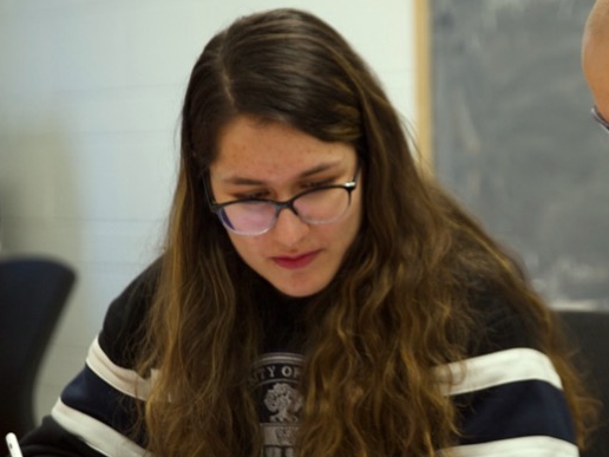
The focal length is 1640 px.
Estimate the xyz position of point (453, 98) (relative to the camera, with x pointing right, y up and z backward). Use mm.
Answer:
(356, 311, -3906)

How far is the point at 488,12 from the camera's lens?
12.4 ft

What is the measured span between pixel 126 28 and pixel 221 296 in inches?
127

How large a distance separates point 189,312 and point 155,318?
2.6 inches

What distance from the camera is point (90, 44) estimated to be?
16.6 feet

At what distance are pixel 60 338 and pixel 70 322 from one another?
0.08 meters

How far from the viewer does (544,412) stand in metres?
1.63

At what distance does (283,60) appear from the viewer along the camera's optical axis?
1.72 metres

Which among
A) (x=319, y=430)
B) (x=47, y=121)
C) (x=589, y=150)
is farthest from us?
(x=47, y=121)

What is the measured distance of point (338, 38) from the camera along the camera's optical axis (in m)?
1.77

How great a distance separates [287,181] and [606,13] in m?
0.40

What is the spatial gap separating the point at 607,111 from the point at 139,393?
2.10 ft

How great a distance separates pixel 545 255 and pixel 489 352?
207 cm

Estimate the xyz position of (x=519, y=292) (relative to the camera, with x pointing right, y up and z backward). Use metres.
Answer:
(0.23, -0.07, -1.77)

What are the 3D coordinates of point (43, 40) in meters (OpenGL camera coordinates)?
(-0.81, 0.59, -5.27)

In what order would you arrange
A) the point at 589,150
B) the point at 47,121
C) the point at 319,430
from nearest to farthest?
the point at 319,430 → the point at 589,150 → the point at 47,121

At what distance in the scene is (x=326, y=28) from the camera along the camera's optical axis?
1765mm

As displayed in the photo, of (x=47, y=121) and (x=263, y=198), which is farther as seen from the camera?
(x=47, y=121)

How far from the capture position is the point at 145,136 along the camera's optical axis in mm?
4834

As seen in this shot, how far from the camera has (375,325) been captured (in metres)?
1.69

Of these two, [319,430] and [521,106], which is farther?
[521,106]

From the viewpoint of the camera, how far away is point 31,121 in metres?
5.33

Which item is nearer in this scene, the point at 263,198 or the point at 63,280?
the point at 263,198
